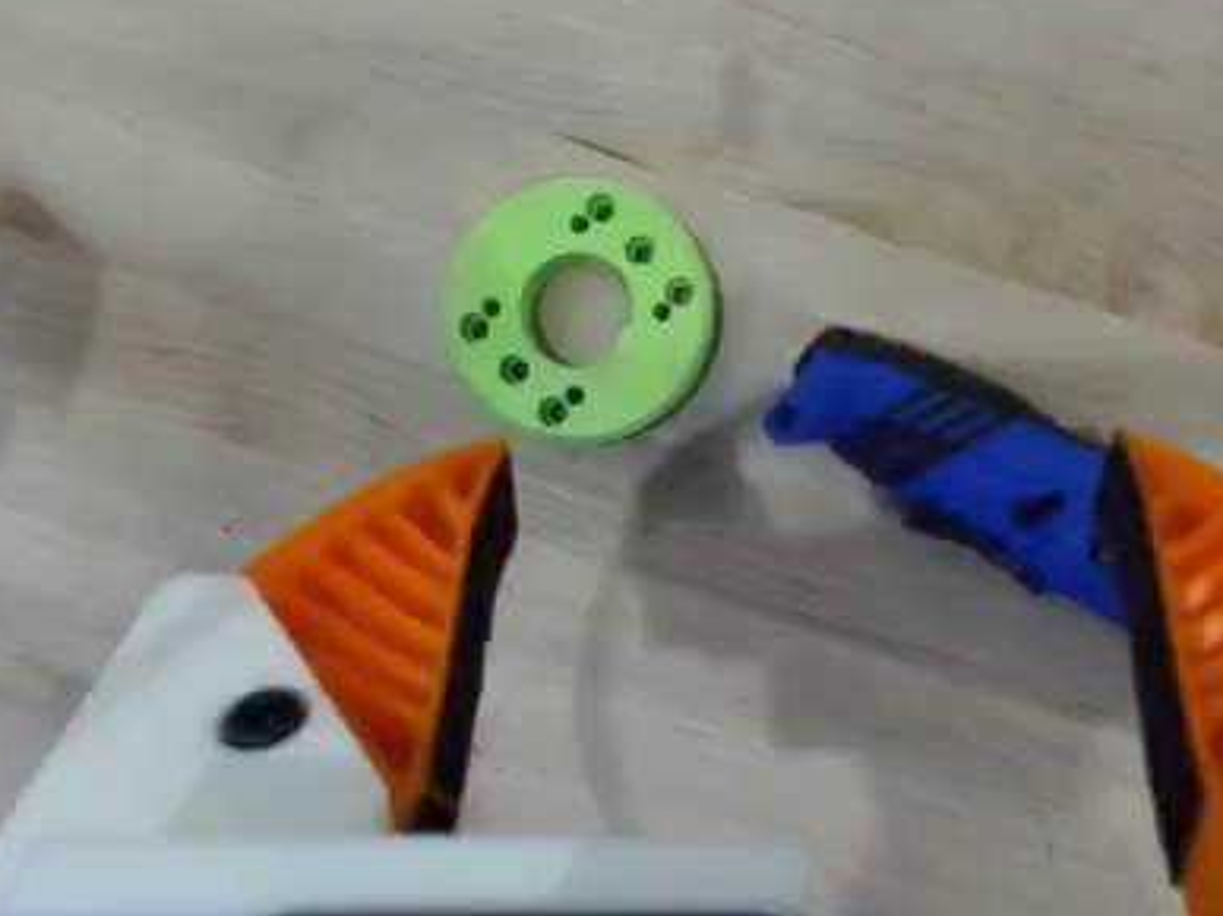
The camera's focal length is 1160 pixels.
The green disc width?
9.0 cm
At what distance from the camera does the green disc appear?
38.5 cm
